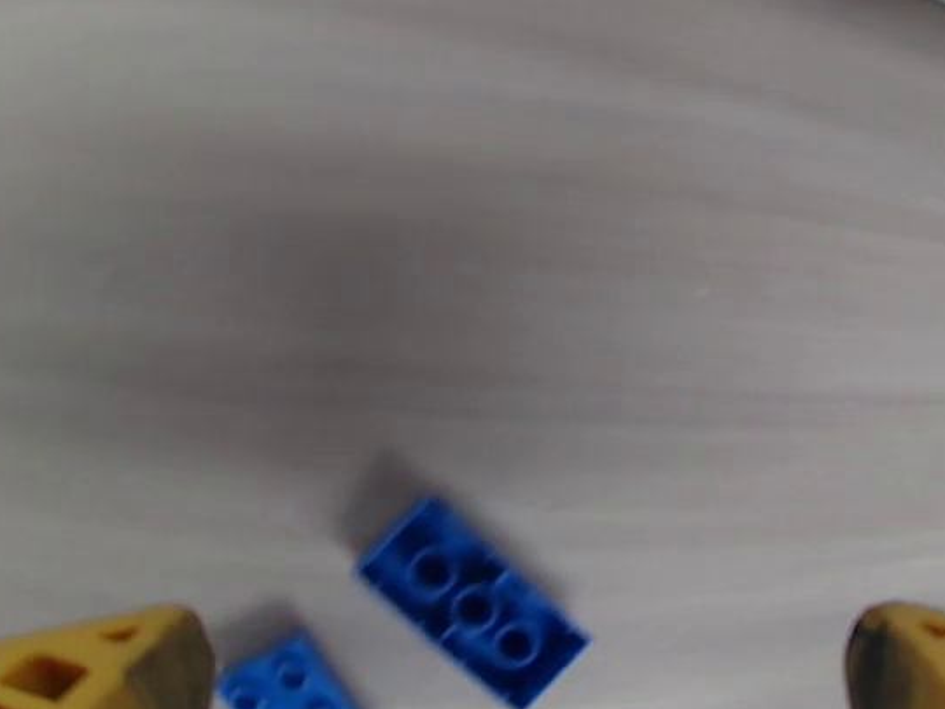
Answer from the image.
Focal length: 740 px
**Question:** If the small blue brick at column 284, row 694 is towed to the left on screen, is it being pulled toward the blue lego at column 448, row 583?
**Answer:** no

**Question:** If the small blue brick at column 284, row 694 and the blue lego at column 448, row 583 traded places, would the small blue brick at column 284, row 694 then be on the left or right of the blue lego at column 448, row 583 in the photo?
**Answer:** right

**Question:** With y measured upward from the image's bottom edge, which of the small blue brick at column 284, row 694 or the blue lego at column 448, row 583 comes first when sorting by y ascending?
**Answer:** the small blue brick

